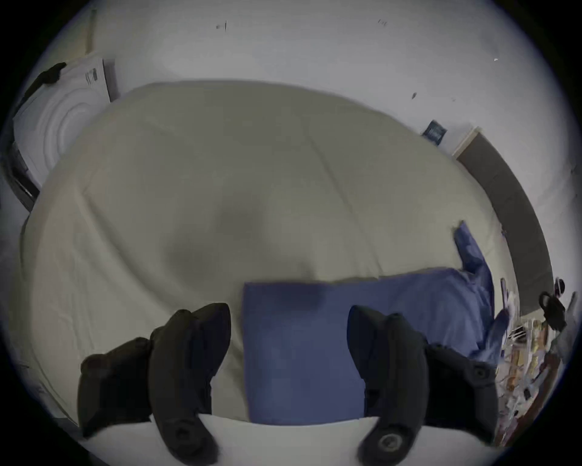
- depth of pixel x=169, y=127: 0.255 metres
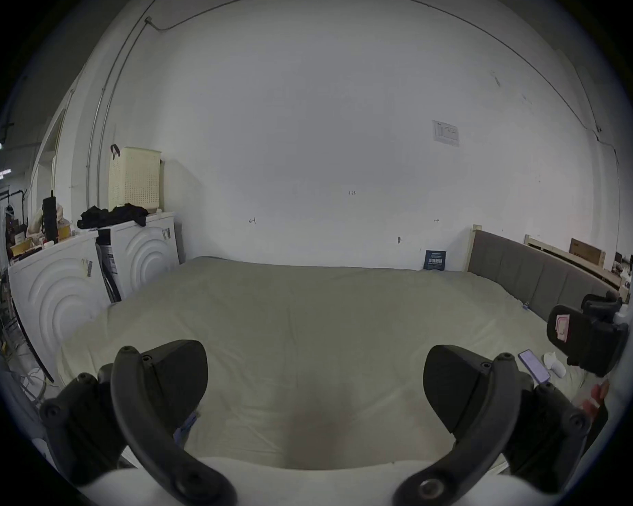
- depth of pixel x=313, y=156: 1.105 metres
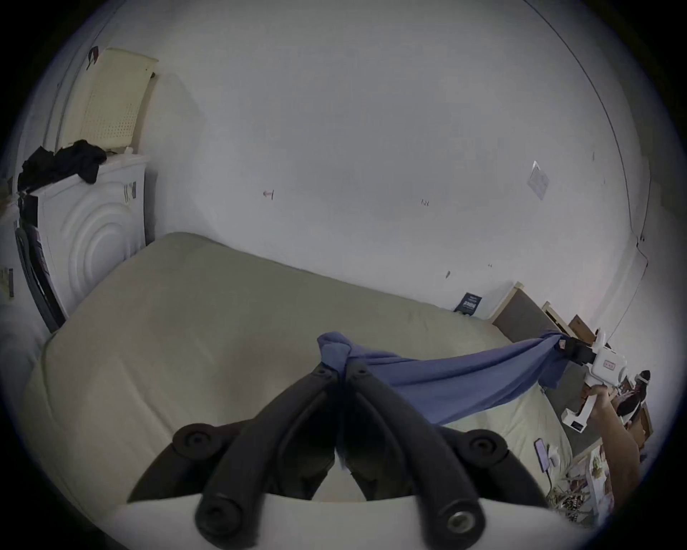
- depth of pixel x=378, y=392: 0.074 metres
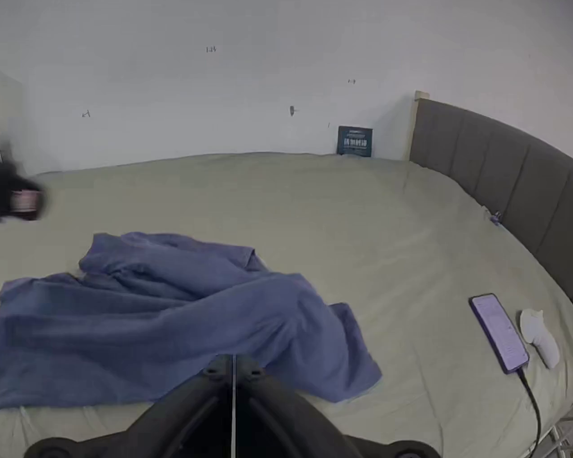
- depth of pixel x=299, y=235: 0.526 metres
